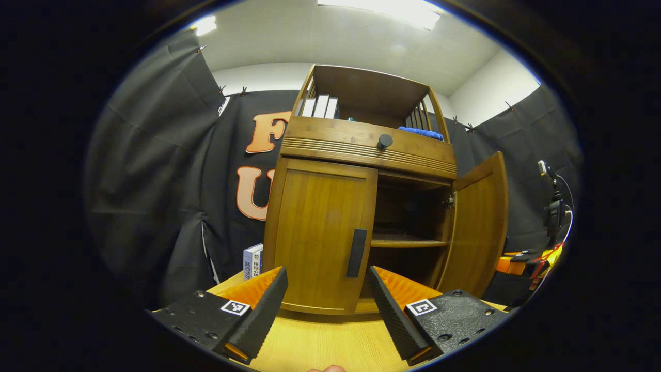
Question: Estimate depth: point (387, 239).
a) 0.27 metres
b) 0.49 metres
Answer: b) 0.49 metres

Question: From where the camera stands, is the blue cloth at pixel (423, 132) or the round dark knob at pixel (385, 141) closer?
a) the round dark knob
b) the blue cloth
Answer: a) the round dark knob

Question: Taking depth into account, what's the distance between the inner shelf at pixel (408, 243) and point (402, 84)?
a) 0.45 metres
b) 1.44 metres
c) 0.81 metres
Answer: c) 0.81 metres

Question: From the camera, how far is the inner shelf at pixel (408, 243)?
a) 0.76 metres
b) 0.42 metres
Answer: b) 0.42 metres

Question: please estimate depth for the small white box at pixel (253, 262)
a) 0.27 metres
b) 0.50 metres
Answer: b) 0.50 metres

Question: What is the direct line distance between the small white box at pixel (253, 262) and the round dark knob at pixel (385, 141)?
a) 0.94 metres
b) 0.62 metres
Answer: b) 0.62 metres

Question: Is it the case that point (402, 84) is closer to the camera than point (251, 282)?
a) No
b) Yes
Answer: a) No

